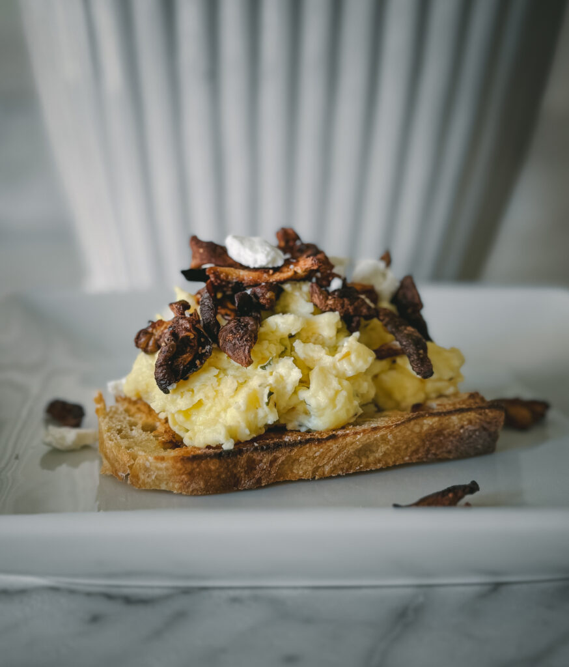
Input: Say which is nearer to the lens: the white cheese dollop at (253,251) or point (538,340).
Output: The white cheese dollop at (253,251)
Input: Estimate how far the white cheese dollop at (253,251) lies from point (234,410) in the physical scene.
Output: 53 millimeters
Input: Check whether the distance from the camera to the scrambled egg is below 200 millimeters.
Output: No
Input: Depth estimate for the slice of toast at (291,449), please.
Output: 277 millimeters
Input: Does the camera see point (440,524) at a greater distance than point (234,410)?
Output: No
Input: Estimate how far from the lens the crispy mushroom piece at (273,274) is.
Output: 293 millimeters
